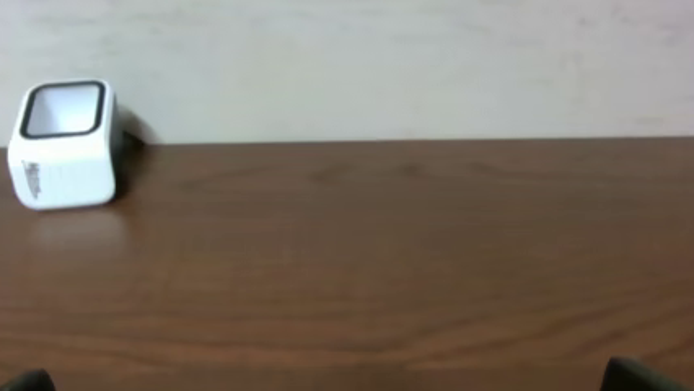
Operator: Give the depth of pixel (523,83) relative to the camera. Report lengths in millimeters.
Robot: 595 mm
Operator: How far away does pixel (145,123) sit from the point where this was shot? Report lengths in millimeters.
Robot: 594 mm
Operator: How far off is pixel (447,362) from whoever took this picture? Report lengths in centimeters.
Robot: 32.1 cm
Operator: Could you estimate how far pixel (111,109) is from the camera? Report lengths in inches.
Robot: 19.6 in
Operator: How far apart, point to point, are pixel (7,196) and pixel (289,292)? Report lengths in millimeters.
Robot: 327 mm
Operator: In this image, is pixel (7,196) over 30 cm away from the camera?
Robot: Yes
